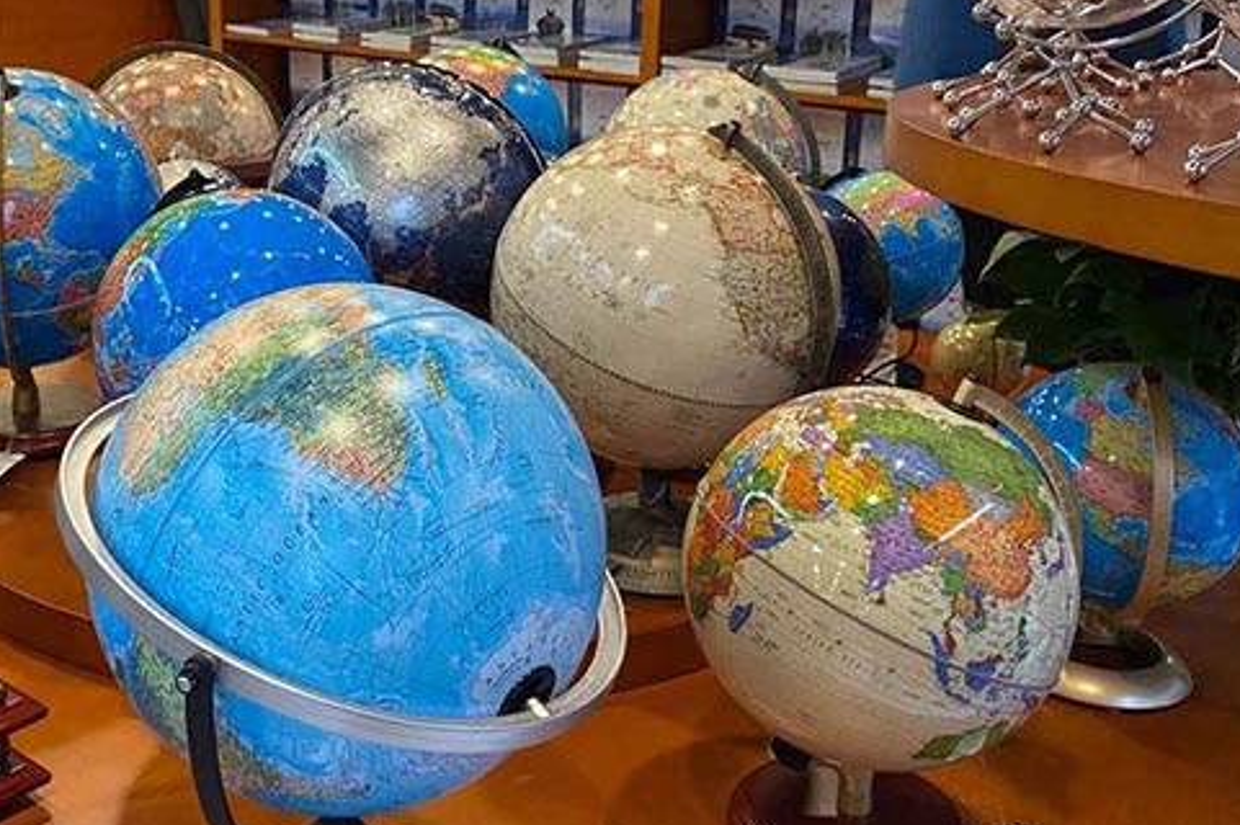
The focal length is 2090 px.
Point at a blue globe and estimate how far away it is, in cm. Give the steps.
Location: (349, 532)
Edge pixels: (313, 290), (395, 805)
Size in pixels = √((395 - 313)² + (805 - 290)²) = 521 px
Physical size ≈ 31.9 cm
Distance from the camera = focal length · physical size / size in pixels = 2090 · 31.9 / 521 = 128.0 cm
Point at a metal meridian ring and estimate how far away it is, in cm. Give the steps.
Location: (287, 692)
Edge pixels: (65, 542), (560, 733)
Size in pixels = √((560 - 65)² + (733 - 542)²) = 531 px
Physical size ≈ 32.1 cm
Distance from the camera = focal length · physical size / size in pixels = 2090 · 32.1 / 531 = 126.3 cm
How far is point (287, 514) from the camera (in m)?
1.266
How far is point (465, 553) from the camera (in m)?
1.268
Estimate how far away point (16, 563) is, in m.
1.556
